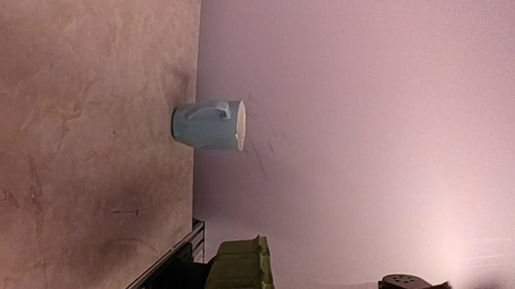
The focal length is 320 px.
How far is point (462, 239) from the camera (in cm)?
61.5
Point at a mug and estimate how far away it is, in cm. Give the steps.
Pixel: (212, 124)
Edge pixels: (208, 147), (210, 100)
Apparent size = √((210 - 208)² + (147 - 100)²) = 47 px
True size ≈ 7.7 cm
Distance from the camera = focal length · true size / apparent size = 320 · 7.7 / 47 = 52.4 cm
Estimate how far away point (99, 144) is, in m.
0.317
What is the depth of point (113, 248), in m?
0.348
